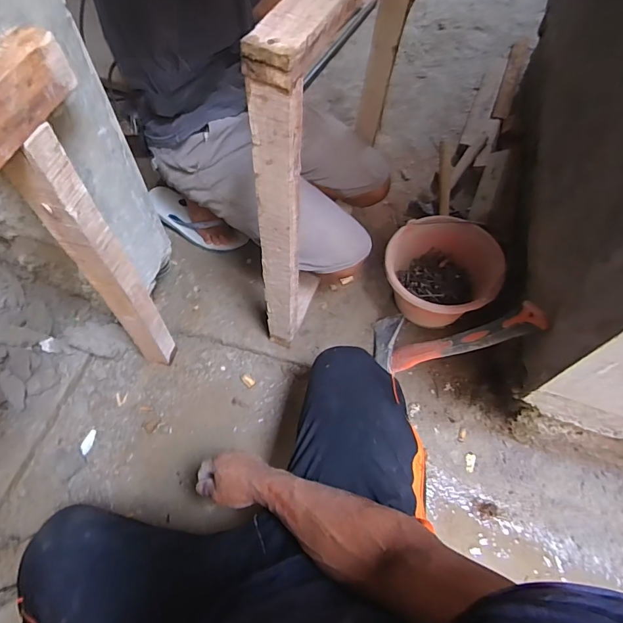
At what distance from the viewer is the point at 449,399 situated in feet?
2.93

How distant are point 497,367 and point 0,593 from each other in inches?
39.13

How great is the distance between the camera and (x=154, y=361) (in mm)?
945

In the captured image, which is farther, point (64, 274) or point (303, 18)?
point (64, 274)

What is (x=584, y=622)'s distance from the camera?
226 millimetres

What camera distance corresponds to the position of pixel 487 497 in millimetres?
818

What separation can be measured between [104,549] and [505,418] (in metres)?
0.72

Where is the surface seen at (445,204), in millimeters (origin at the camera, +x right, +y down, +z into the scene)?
(350, -279, 1101)

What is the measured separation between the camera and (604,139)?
0.64 meters

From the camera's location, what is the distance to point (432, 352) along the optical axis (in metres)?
0.80

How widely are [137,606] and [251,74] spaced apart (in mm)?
633

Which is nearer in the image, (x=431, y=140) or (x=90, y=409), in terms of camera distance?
(x=90, y=409)

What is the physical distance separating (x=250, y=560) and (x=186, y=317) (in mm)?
569

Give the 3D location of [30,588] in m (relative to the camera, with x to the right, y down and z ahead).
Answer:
(-0.391, 0.385, 0.580)

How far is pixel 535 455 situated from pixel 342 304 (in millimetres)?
516

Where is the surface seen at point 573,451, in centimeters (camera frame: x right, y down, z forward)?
(50.8, 27.1, 80.9)

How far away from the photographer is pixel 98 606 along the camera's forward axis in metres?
0.52

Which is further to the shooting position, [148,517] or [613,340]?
[148,517]

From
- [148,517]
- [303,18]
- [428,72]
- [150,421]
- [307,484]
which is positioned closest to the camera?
[303,18]

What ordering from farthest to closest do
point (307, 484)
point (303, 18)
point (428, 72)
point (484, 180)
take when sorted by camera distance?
1. point (428, 72)
2. point (484, 180)
3. point (307, 484)
4. point (303, 18)

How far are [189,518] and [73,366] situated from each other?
0.40 metres

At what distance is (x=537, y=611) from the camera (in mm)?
242

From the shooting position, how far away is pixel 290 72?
1.384 ft
